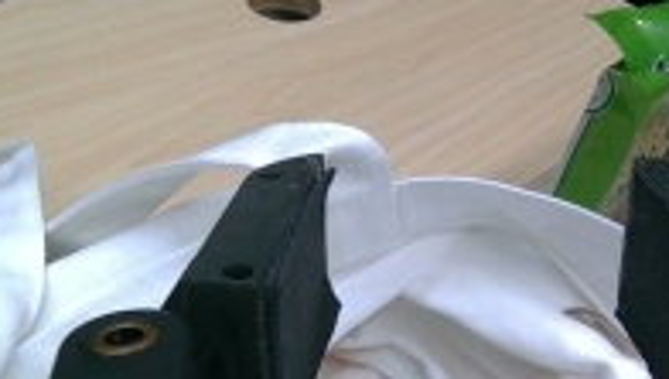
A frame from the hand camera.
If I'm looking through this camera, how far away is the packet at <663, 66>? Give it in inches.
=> It's 9.0 inches away.
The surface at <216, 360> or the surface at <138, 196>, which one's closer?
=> The surface at <216, 360> is closest.
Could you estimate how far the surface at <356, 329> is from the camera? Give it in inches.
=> Roughly 10.1 inches from the viewpoint.
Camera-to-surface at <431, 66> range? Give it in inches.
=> Depth: 18.6 inches.
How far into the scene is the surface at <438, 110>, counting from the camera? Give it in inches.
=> Depth: 17.2 inches.
